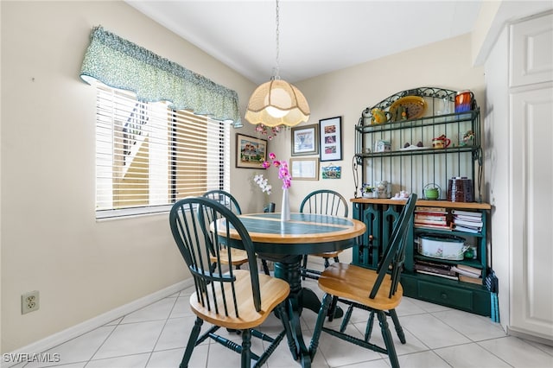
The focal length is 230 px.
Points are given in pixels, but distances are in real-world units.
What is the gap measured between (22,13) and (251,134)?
7.63 ft

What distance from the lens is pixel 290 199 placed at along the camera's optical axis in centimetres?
337

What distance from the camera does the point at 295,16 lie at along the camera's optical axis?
2.08 m

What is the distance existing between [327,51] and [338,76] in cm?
47

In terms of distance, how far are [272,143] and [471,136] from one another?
7.81 ft

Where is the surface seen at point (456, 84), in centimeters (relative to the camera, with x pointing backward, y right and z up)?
(-232, 181, 100)

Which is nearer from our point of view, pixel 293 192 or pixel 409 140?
pixel 409 140

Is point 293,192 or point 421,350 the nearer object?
point 421,350

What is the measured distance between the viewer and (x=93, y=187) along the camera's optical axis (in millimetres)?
1737

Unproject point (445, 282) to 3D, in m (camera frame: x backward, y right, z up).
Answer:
(-2.04, 1.49, -0.87)

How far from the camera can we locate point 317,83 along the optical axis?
10.5 feet

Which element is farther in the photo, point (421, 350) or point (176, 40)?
point (176, 40)

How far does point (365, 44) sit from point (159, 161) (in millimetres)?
2475

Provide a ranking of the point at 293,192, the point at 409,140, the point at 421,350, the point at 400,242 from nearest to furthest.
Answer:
the point at 400,242
the point at 421,350
the point at 409,140
the point at 293,192

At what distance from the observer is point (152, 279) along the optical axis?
213cm

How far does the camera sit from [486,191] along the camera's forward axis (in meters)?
2.11

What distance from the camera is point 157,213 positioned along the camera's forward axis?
2.19m

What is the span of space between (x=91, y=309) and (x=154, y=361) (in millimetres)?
722

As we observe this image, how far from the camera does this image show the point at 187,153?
2570mm

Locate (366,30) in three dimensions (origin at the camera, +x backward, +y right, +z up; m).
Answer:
(-2.27, 0.88, 1.50)

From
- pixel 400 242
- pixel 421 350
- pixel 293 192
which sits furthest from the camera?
pixel 293 192

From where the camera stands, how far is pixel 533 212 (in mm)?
1531

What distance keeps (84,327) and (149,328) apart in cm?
44
